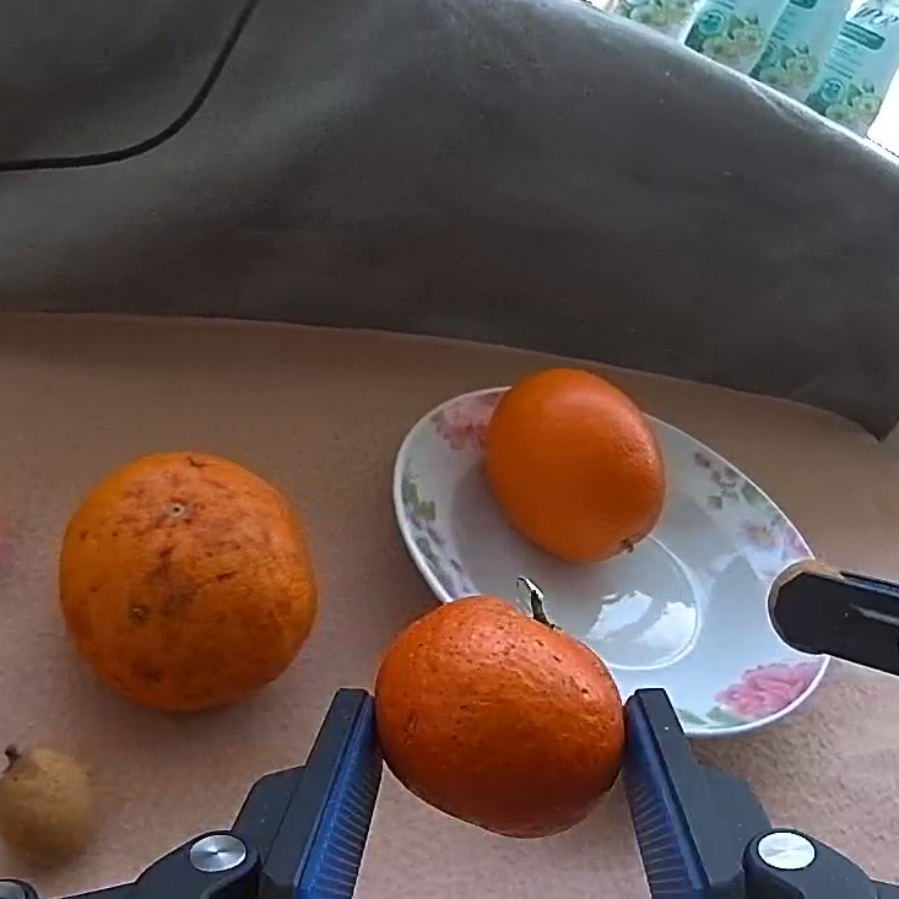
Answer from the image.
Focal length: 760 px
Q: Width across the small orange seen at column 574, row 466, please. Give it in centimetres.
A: 6 centimetres wide.
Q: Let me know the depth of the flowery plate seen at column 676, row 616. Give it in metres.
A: 0.29 metres from the camera.
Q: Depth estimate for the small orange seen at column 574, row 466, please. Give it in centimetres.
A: Depth: 26 centimetres.
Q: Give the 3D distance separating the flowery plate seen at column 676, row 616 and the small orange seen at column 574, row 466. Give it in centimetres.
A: Roughly 8 centimetres.
